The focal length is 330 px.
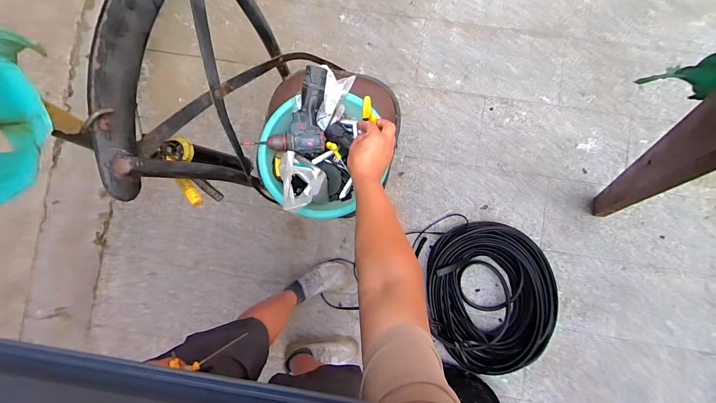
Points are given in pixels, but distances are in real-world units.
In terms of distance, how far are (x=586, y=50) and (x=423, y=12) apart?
0.800 meters

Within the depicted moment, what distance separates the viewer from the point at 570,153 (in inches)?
59.76

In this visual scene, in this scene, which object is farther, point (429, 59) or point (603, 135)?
point (603, 135)

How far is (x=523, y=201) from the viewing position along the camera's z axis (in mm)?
1437

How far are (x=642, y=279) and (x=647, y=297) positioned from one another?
82 millimetres

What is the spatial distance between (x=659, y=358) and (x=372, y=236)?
5.419 ft

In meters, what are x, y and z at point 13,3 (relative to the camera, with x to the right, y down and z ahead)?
(-1.713, -0.984, 1.626)

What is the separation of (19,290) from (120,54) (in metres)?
1.419

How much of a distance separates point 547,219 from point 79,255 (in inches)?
80.40

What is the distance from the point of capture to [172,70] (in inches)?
56.83

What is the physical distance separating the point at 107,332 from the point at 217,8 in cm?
146.5

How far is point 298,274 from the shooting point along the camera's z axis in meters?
1.386

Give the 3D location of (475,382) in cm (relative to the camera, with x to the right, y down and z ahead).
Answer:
(46.8, 72.3, 130.5)

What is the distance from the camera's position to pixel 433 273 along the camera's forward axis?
1.357m

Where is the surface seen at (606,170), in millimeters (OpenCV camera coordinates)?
(1145, -142, 1505)

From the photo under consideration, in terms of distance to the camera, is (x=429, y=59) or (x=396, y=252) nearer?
(x=396, y=252)

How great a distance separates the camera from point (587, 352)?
4.596ft

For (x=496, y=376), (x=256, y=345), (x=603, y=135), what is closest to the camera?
(x=256, y=345)

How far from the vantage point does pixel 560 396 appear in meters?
1.373

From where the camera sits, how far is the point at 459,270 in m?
1.385

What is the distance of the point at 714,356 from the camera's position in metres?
1.364

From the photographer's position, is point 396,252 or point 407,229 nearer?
point 396,252

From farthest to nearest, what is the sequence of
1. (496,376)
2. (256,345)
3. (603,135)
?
1. (603,135)
2. (496,376)
3. (256,345)
